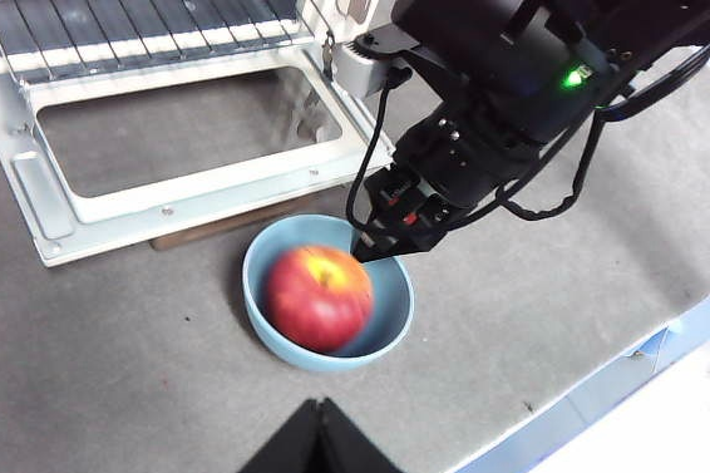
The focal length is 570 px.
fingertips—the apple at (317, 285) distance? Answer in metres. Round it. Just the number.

0.24

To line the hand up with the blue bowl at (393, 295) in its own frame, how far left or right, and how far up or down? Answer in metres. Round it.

right 0.05; down 0.07

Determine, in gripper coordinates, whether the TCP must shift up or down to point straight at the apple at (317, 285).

down

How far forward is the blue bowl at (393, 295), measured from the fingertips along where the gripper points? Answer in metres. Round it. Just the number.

0.27

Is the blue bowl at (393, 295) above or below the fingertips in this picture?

above

